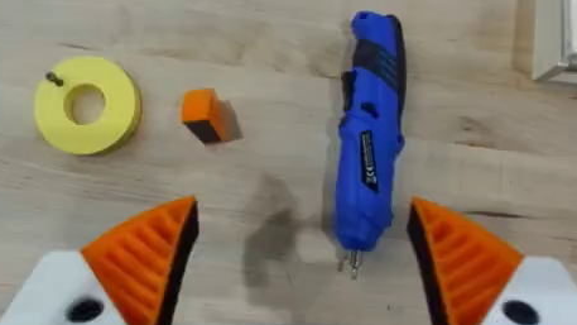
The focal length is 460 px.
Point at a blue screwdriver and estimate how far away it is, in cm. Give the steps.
Position in the image: (374, 84)
Endpoints: (365, 251), (376, 14)
Size in the image = sqrt((376 - 365)**2 + (251 - 14)**2) = 237 px
Physical size ~ 20.3 cm
Depth = focal length * physical size / size in the image = 460 * 20.3 / 237 = 39.4 cm
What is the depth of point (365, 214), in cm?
37.1
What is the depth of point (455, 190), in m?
0.416
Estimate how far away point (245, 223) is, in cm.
41.2
